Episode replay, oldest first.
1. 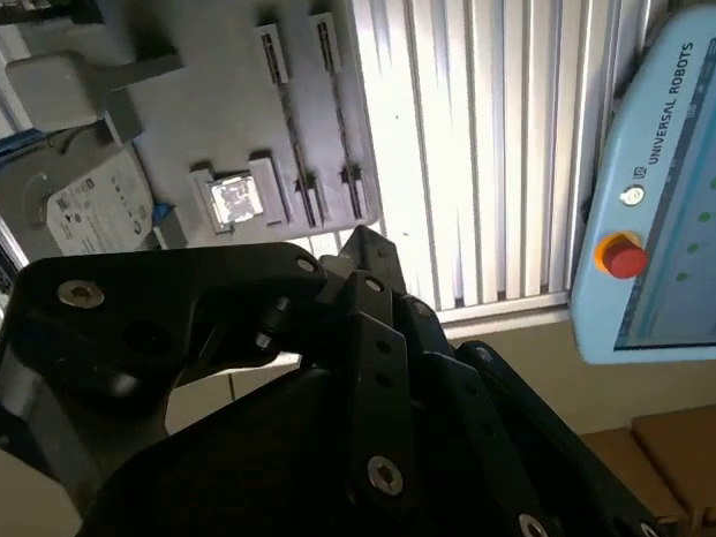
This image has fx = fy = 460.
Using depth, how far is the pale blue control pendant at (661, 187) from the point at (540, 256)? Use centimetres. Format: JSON {"value_cm": 10.5}
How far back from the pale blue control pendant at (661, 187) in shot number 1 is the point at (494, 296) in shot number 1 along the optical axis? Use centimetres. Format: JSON {"value_cm": 8.3}
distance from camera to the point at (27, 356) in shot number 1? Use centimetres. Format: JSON {"value_cm": 6.7}
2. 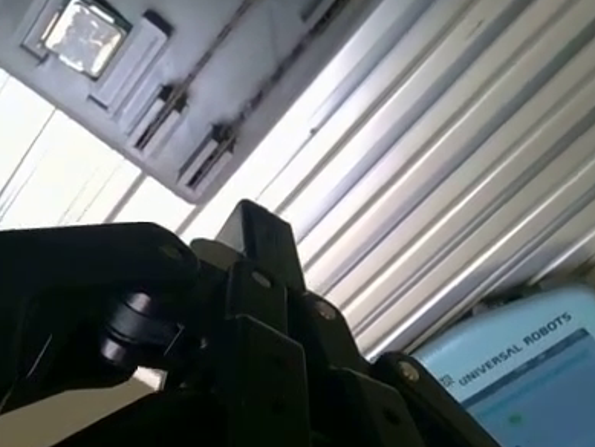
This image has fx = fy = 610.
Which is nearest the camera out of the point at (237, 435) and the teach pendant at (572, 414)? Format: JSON {"value": "point at (237, 435)"}
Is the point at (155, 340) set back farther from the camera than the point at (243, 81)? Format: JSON {"value": false}
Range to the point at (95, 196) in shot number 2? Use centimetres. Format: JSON {"value_cm": 36.8}
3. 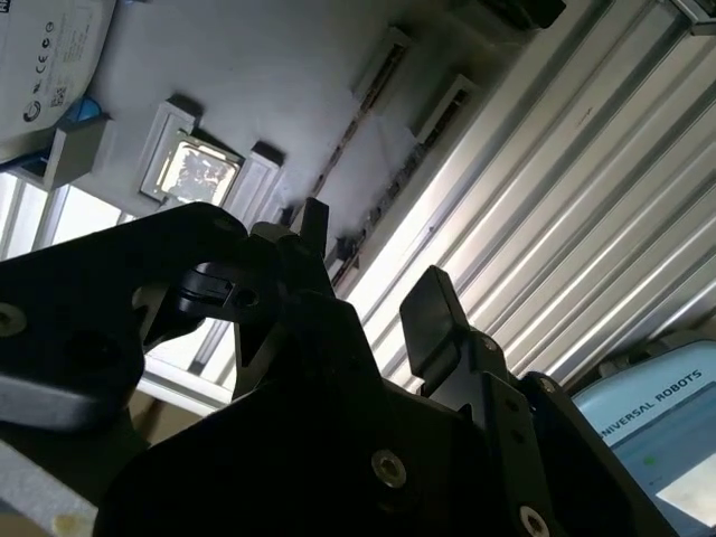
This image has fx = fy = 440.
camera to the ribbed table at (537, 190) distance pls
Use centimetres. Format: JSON {"value_cm": 25.6}
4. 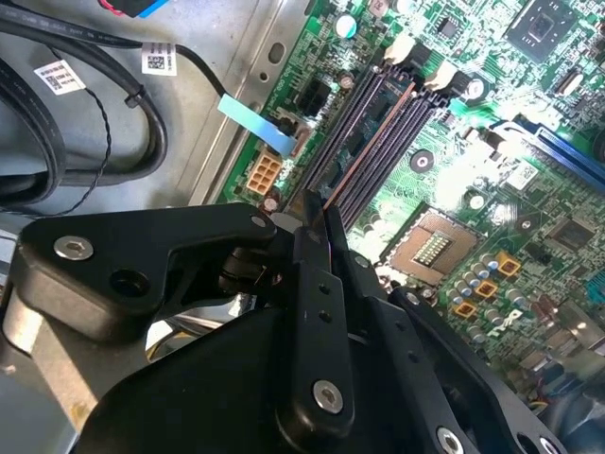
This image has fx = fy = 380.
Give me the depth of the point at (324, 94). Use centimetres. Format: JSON {"value_cm": 15.8}
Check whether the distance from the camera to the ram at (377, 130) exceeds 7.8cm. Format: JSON {"value": true}
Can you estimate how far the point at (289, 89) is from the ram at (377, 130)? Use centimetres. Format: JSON {"value_cm": 4.4}
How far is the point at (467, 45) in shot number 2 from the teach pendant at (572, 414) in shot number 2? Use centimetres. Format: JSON {"value_cm": 25.9}
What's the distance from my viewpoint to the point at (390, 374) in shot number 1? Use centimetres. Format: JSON {"value_cm": 8.5}
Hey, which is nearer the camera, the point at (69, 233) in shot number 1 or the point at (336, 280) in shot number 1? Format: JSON {"value": "point at (336, 280) in shot number 1"}
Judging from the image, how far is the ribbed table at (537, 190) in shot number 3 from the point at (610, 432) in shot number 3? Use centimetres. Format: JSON {"value_cm": 18.2}
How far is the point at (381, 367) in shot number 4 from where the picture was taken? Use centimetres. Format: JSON {"value_cm": 8.0}
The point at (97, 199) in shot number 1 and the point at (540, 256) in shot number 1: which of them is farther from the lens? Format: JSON {"value": "point at (540, 256) in shot number 1"}
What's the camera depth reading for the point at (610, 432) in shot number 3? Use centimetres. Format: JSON {"value_cm": 30.5}
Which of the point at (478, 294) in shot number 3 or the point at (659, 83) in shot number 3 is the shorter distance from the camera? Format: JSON {"value": "point at (659, 83) in shot number 3"}
